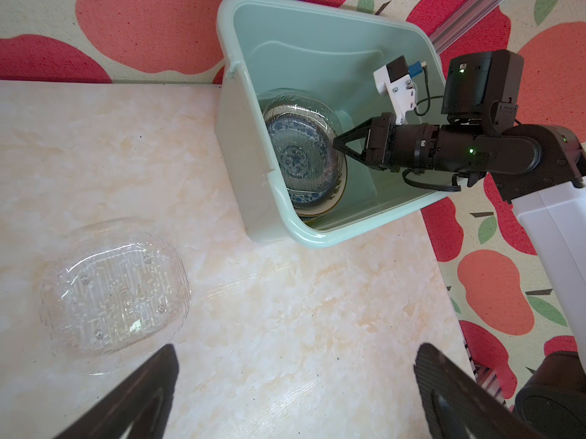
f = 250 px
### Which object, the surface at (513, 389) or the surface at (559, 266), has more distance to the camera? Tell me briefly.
The surface at (513, 389), by depth.

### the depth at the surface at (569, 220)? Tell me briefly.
222 mm.

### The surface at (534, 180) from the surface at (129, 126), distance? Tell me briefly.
It comes to 494 mm.

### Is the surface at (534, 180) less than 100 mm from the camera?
No

